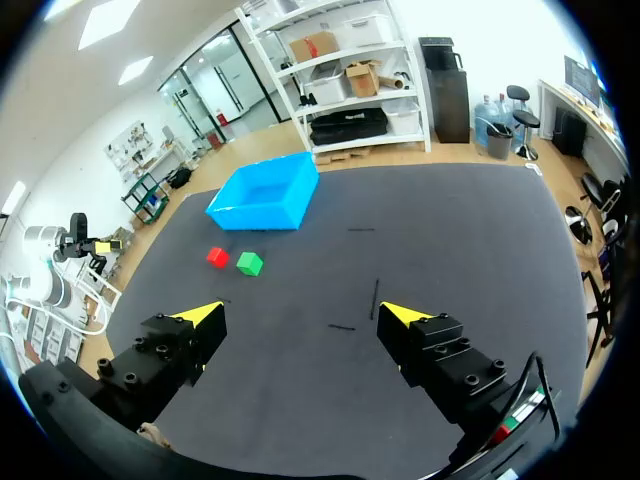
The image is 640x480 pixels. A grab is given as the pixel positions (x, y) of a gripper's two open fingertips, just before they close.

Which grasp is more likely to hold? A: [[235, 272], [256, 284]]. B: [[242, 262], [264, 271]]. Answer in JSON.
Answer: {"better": "B", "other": "slips"}

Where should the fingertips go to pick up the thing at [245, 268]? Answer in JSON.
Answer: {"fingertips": [[236, 281], [268, 250]]}

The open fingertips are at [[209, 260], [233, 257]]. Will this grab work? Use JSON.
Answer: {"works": true}

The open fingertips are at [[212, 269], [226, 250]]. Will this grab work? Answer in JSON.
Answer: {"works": true}

